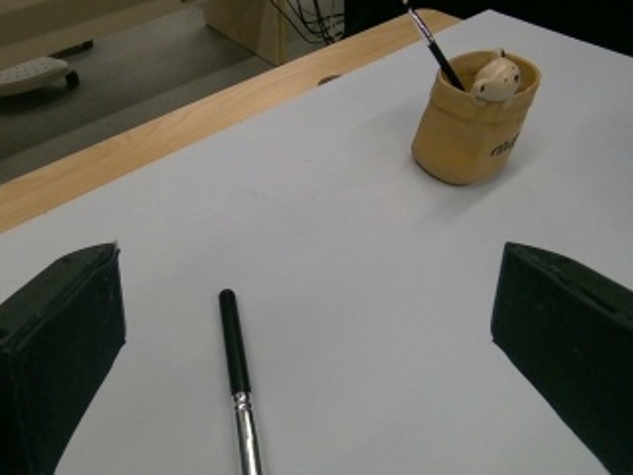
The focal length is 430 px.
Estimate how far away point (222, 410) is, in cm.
24.6
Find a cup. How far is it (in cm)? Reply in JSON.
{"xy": [467, 129], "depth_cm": 31.5}
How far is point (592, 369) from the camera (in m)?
0.064
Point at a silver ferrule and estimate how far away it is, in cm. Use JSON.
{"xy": [244, 414], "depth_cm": 23.5}
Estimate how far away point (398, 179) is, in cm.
36.2
